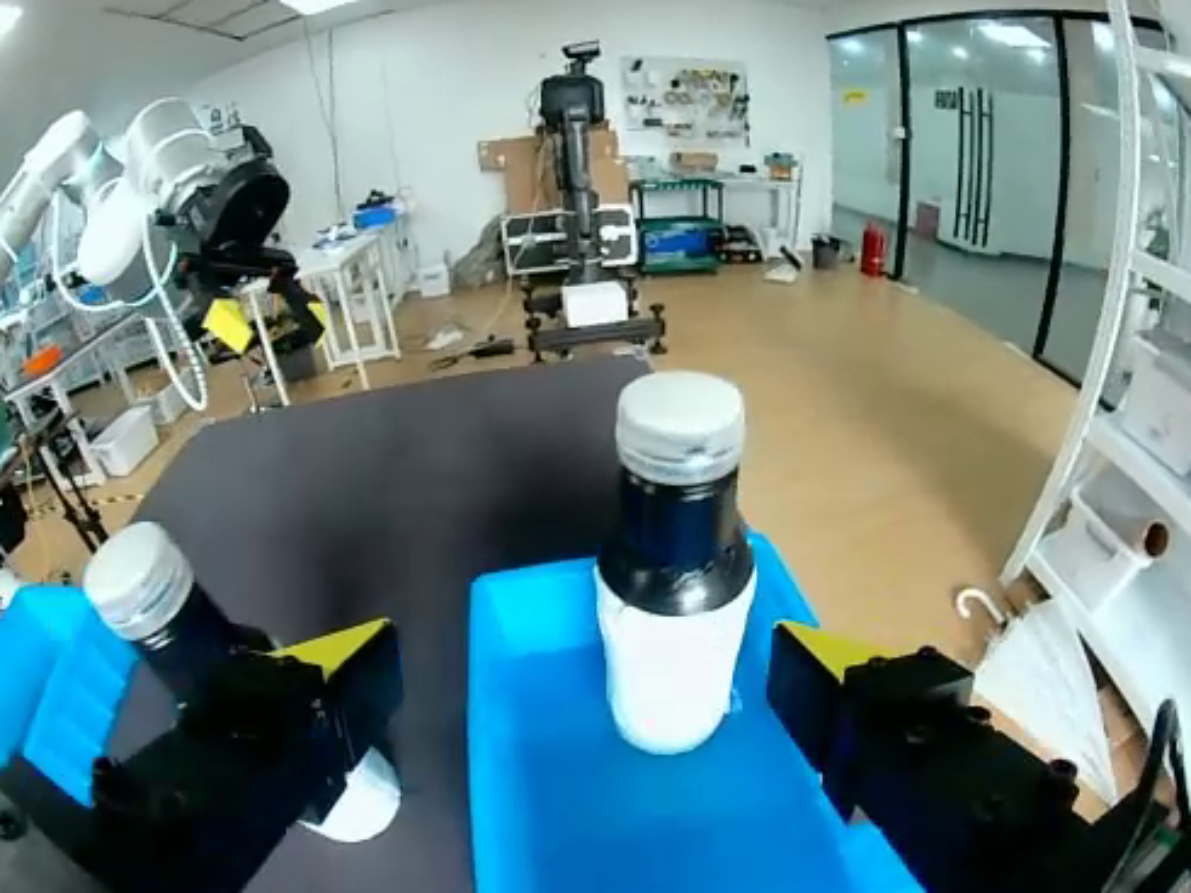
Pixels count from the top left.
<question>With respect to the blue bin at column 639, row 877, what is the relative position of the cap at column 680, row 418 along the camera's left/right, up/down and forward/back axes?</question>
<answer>right 0.2 inches, up 8.5 inches and back 1.4 inches</answer>
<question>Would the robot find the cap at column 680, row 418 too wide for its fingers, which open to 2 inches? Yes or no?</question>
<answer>no</answer>
